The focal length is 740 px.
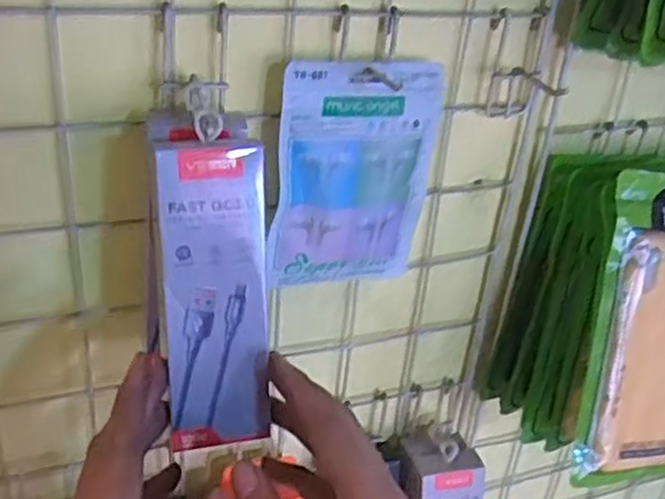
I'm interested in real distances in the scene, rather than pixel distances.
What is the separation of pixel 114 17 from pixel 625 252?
1.083ft

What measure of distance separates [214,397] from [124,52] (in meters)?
0.18

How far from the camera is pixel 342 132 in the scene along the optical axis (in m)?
0.42

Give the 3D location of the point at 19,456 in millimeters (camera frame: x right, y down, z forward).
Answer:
(-194, 128, 459)

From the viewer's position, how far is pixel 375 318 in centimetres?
53.5

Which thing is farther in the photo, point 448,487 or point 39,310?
point 448,487

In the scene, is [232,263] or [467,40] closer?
[232,263]

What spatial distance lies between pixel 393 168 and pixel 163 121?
0.476ft

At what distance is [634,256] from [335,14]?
0.785 feet

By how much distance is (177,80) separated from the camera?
1.267 feet

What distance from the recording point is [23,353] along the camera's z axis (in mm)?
439

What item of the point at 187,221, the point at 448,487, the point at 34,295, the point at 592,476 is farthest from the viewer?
the point at 448,487

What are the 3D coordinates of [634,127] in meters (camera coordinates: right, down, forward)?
(0.213, -0.086, 0.524)

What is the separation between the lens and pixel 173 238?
1.127 feet

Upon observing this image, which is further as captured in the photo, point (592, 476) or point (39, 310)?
point (592, 476)

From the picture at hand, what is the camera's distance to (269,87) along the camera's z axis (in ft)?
1.36

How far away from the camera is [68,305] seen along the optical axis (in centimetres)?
44.1

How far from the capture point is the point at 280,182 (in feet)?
1.39

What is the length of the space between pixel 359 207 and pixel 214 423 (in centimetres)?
15.7

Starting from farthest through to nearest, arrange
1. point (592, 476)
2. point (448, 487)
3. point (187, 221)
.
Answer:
point (448, 487)
point (592, 476)
point (187, 221)

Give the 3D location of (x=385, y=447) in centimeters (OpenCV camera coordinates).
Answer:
(4.1, 15.5, 58.2)

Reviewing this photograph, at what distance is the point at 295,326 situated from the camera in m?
0.50

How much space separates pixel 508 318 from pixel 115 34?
34.6 centimetres
